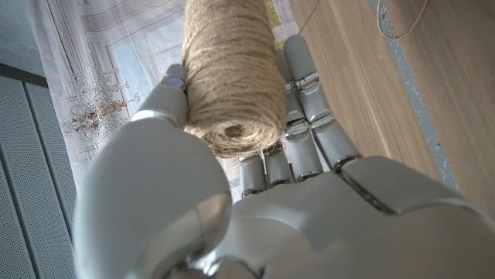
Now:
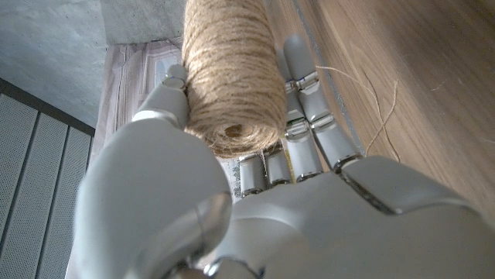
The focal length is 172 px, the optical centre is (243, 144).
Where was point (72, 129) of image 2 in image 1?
[28, 85]
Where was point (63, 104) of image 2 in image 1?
[0, 54]
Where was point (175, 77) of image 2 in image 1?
moved
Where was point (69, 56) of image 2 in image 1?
out of view
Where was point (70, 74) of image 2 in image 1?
out of view
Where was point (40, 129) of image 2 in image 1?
out of view
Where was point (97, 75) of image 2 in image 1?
[17, 0]
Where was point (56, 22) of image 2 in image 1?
out of view
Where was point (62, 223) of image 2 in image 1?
[68, 180]
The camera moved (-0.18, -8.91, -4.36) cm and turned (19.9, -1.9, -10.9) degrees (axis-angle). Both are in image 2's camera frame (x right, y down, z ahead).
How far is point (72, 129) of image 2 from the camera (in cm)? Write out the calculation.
Same point in image 1: (28, 85)
Lens distortion: small, but non-square pixels can throw off triangulation
Depth by eye ≈ 133.8 cm
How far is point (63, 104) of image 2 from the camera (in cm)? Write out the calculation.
Same point in image 1: (0, 54)
Lens distortion: small, but non-square pixels can throw off triangulation
Depth by eye ≈ 123.6 cm
